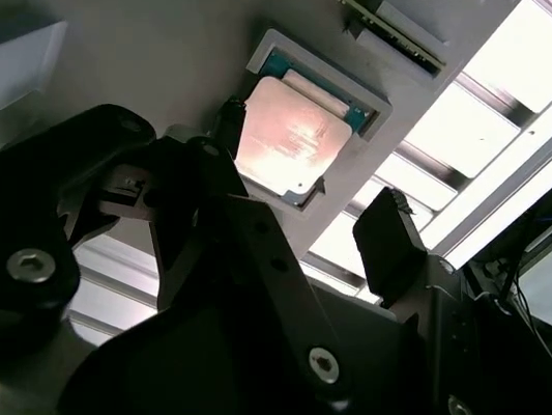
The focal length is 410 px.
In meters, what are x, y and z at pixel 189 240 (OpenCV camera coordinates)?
(-0.021, 0.008, 0.099)

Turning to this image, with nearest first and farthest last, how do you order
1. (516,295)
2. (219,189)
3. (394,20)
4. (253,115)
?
(219,189) → (394,20) → (253,115) → (516,295)

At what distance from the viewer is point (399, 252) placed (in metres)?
0.125

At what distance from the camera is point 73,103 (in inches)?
6.85

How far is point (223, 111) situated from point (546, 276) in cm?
132.1

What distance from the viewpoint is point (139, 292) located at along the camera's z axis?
249mm

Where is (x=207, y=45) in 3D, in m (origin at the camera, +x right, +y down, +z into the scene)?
(-0.027, -0.064, 0.159)

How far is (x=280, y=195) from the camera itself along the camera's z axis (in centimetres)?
18.2

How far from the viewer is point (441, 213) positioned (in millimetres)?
210

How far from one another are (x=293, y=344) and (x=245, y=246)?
0.077 ft

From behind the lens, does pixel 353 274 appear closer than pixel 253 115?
No

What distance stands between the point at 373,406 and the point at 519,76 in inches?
6.28

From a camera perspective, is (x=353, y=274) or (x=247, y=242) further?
(x=353, y=274)

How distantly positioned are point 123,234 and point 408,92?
0.155 metres

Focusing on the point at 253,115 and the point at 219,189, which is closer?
the point at 219,189

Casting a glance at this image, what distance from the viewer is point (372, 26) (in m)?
0.135

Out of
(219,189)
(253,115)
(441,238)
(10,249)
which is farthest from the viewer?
(441,238)

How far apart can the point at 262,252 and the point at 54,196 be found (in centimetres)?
4.0

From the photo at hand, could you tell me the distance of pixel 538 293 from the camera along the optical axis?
1.211m

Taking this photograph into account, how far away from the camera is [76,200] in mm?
86

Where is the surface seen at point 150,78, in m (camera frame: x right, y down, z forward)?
(-0.051, -0.053, 0.167)

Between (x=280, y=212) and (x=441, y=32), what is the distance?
0.343ft

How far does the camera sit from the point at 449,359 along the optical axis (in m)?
0.078
